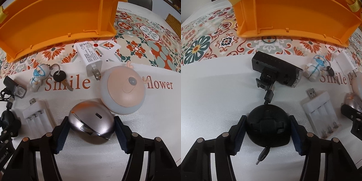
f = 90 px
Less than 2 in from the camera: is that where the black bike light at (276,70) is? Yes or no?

No.

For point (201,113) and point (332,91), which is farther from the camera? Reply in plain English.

That would be point (332,91).

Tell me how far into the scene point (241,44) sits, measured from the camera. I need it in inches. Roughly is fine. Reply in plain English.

Around 6 in.

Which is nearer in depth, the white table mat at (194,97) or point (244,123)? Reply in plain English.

It looks like point (244,123) is nearer.

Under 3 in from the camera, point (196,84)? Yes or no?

No.

